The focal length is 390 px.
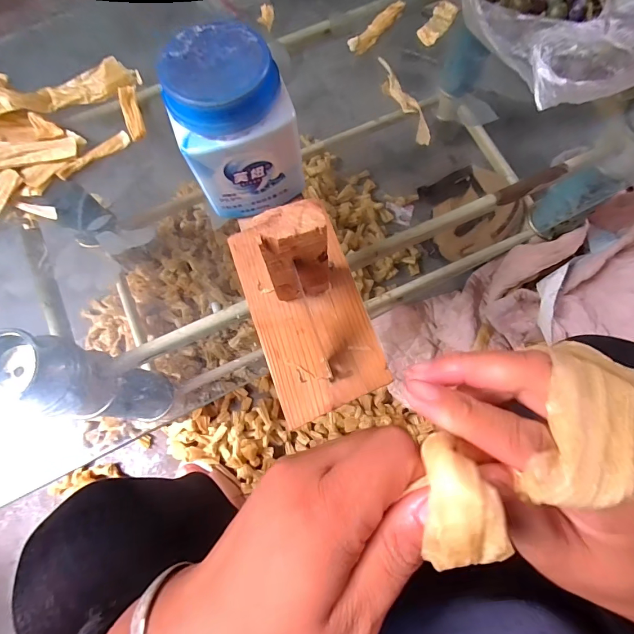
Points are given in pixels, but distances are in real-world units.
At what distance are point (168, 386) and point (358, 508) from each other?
0.24 metres

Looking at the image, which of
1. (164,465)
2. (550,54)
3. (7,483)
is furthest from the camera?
(164,465)

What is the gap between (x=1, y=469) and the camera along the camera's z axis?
23.52 inches

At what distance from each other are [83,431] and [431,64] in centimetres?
78.6

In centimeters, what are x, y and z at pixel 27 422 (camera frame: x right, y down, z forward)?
(-47.0, 17.2, 62.8)

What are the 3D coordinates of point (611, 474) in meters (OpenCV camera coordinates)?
(0.098, 0.053, 0.129)

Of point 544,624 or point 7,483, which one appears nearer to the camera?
point 544,624

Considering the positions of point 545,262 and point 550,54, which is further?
point 545,262

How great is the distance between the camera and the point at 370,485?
13.4cm

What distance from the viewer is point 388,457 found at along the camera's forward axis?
0.459ft

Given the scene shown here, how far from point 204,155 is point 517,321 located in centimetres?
66.9

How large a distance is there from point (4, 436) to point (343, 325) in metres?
0.61

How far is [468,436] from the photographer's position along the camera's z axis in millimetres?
143

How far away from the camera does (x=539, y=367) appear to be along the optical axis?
0.15 metres

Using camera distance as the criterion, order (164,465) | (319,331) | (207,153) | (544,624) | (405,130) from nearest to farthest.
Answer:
(544,624) → (207,153) → (319,331) → (164,465) → (405,130)

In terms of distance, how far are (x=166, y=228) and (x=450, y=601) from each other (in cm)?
82.2

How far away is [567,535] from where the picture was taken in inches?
5.95

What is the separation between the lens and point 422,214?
0.84 m

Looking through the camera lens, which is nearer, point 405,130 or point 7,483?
point 7,483

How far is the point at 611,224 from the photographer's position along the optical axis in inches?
29.11

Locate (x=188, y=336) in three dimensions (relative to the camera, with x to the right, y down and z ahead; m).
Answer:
(-0.148, 0.022, 0.447)

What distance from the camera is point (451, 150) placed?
84.5 centimetres

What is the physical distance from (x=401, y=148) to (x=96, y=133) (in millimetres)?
662
